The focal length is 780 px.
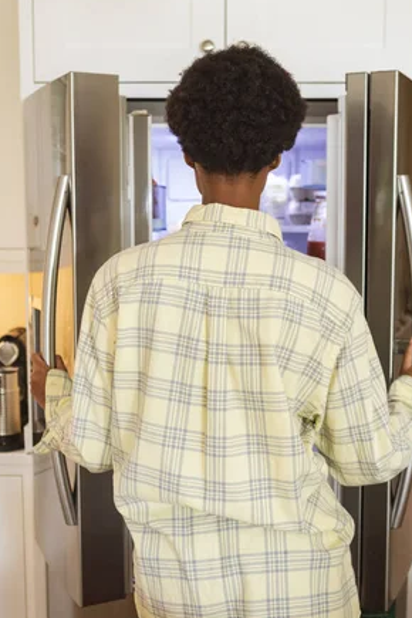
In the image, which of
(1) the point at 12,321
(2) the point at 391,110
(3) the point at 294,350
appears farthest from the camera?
(1) the point at 12,321

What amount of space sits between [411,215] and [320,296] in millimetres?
680

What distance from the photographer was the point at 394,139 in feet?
5.40

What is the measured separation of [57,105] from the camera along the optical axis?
166 cm

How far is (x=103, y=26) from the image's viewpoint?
1850 millimetres

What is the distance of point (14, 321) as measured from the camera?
2578 mm

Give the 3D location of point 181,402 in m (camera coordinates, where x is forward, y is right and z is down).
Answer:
(1.08, -0.03, 0.13)

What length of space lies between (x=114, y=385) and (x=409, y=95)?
959 mm

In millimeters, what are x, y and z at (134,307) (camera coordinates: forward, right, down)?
(1096, -100, -2)

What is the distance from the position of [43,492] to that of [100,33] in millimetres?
1091

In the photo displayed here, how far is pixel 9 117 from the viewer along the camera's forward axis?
2.13m

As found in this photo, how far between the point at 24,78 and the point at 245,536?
125cm

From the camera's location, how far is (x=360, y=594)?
68.9 inches

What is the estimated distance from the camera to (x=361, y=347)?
1.10 meters

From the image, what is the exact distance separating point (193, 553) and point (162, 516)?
7cm

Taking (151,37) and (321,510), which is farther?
(151,37)

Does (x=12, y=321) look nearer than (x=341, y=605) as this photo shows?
No

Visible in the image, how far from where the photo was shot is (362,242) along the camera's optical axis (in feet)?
5.54

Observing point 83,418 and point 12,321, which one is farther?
point 12,321

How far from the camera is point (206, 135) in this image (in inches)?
42.7

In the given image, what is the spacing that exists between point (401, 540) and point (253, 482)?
0.84 meters

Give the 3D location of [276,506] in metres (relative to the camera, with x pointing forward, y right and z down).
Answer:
(1.08, 0.10, 0.27)

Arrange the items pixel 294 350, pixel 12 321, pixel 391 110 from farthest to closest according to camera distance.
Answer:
pixel 12 321, pixel 391 110, pixel 294 350
